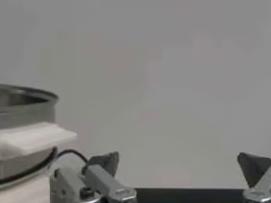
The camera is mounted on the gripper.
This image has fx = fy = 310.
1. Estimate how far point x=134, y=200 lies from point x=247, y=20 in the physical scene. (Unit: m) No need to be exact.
~0.46 metres
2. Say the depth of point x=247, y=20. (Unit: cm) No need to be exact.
~52 centimetres
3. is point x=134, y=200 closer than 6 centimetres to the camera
nope
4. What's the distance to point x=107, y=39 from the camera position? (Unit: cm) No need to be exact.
~64 centimetres
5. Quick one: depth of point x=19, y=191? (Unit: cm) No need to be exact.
~32 centimetres
